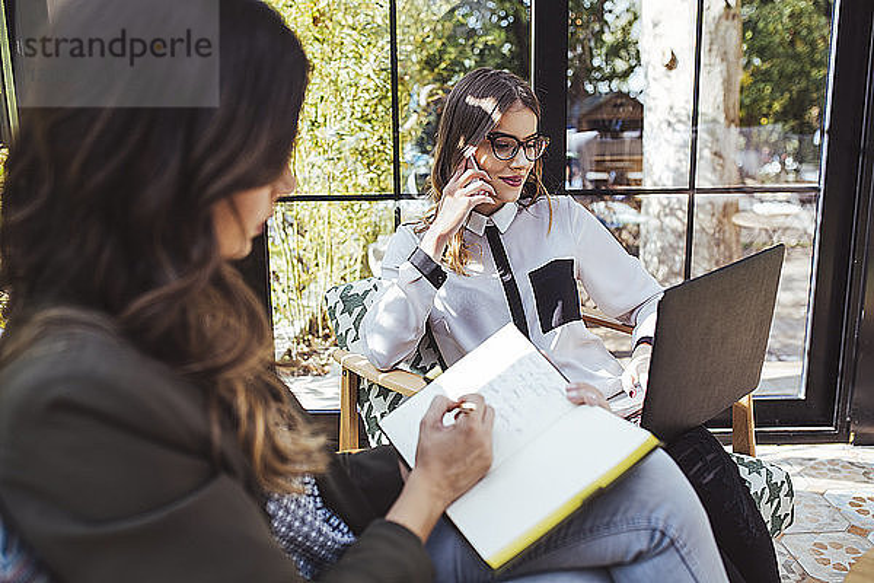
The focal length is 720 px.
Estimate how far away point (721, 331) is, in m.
1.328
